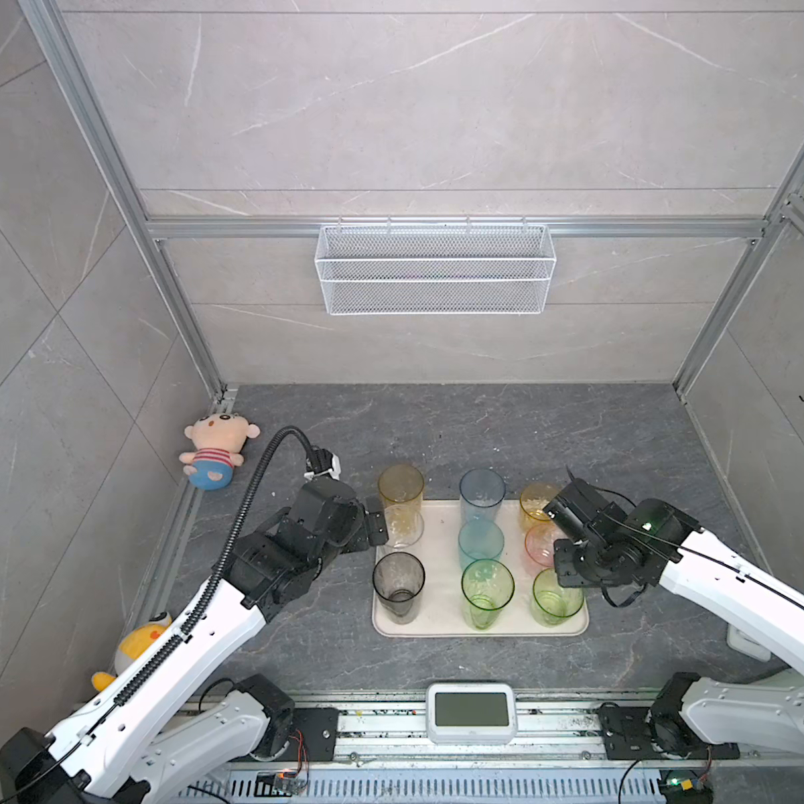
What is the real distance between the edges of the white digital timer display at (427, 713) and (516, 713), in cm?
13.5
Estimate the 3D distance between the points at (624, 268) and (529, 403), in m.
0.367
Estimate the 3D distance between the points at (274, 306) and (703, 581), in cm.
96.3
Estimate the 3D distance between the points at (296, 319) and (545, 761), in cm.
97.3
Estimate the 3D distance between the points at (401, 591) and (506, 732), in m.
0.280
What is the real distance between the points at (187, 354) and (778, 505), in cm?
131.5
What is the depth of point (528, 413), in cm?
118.0
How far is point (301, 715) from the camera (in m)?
0.761
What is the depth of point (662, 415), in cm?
119.1
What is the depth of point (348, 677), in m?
0.807
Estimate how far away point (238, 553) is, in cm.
51.3
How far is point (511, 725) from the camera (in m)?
0.721
